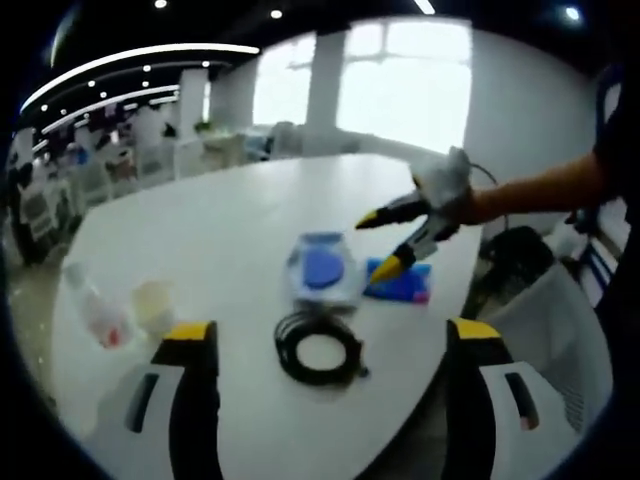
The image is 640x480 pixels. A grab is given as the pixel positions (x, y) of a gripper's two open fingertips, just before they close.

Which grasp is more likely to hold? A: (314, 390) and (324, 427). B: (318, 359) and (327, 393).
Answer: B

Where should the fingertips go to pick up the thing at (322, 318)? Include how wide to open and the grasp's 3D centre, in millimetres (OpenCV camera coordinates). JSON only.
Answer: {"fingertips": [[268, 334], [310, 342]], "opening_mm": 61, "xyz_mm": [-55, 144, 268]}

